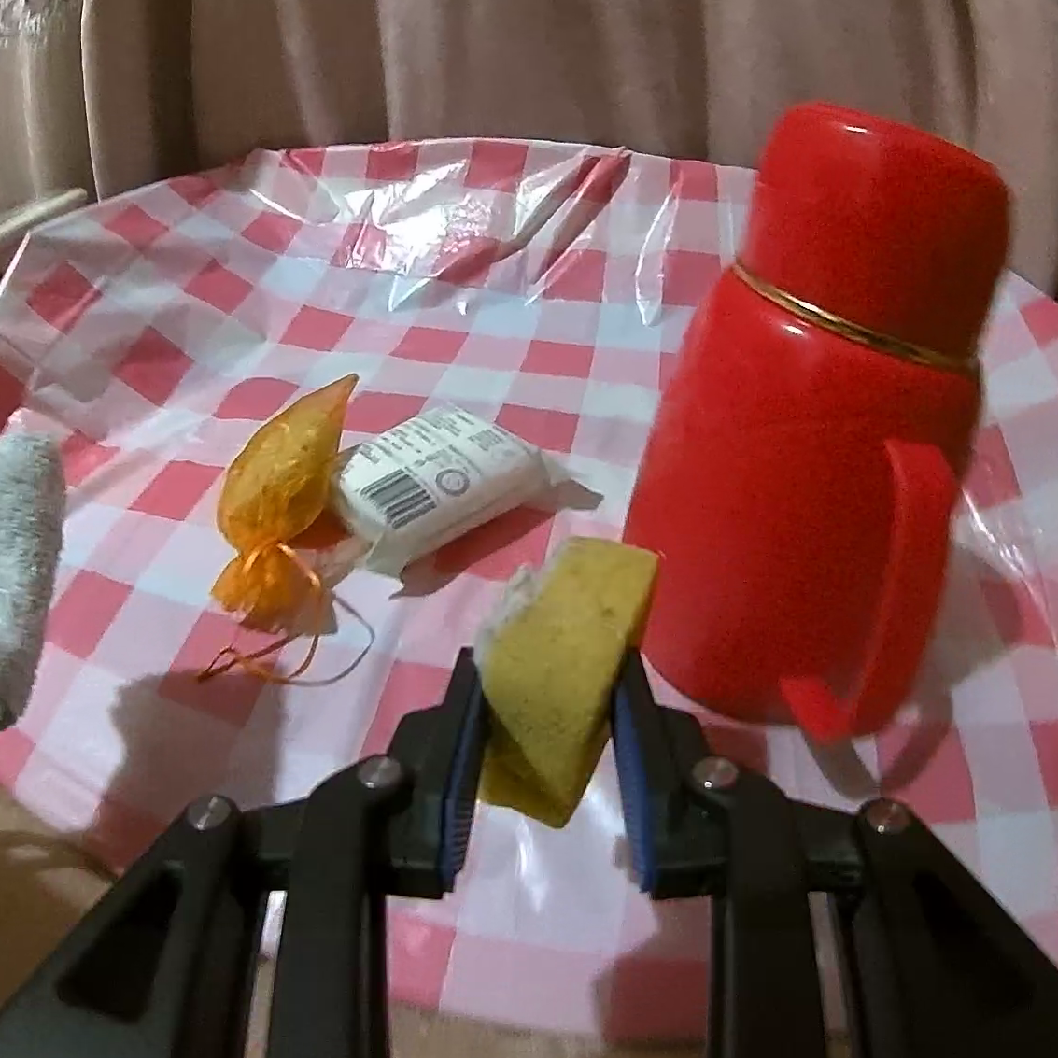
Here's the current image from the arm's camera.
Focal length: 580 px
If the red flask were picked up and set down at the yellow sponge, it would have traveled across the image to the left.
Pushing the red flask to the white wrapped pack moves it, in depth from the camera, farther
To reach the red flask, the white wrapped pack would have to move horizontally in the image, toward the right.
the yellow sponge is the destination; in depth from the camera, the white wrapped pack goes closer
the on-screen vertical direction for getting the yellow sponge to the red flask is up
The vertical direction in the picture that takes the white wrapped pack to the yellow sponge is down.
